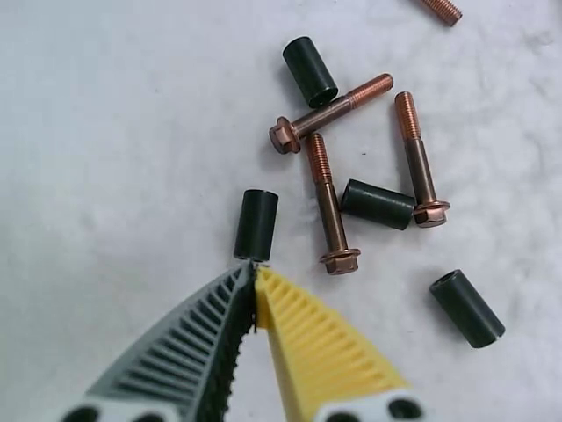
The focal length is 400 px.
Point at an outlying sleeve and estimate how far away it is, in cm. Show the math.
Pixel: (467, 308)
Endpoints: (452, 321), (482, 298)
Size in pixels = √((482 − 452)² + (321 − 298)²) = 38 px
True size ≈ 1.8 cm
Distance = focal length × true size ÷ size in pixels = 400 × 1.8 ÷ 38 = 18.9 cm
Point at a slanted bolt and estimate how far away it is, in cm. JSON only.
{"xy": [329, 105], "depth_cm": 21.1}
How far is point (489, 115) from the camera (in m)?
0.219
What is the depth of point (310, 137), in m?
0.211
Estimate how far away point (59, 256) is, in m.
0.204
